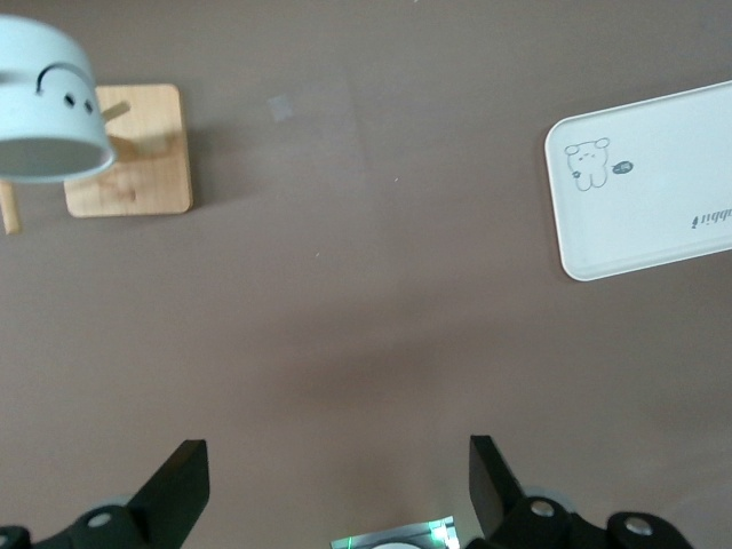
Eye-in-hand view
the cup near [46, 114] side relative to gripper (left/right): Left
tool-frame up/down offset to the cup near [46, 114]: Up: 16.1 cm
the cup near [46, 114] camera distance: 29.5 cm
